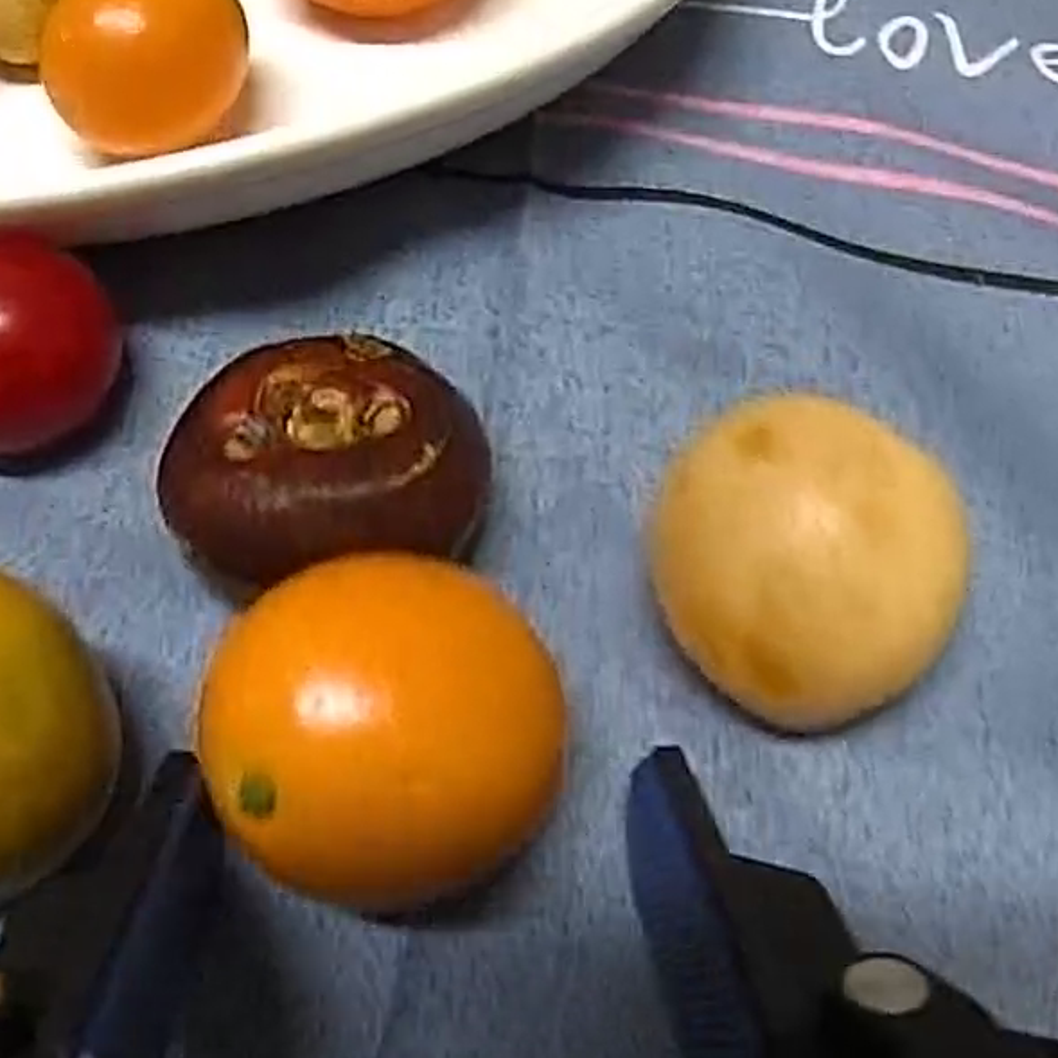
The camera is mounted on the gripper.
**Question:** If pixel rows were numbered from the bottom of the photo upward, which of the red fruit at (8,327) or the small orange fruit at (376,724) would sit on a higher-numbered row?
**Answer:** the red fruit

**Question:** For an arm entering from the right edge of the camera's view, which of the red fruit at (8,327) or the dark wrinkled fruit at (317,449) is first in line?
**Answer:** the dark wrinkled fruit

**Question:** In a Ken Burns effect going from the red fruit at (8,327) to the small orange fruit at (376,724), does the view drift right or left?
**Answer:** right

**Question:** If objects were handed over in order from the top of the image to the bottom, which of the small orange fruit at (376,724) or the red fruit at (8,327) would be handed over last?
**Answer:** the small orange fruit

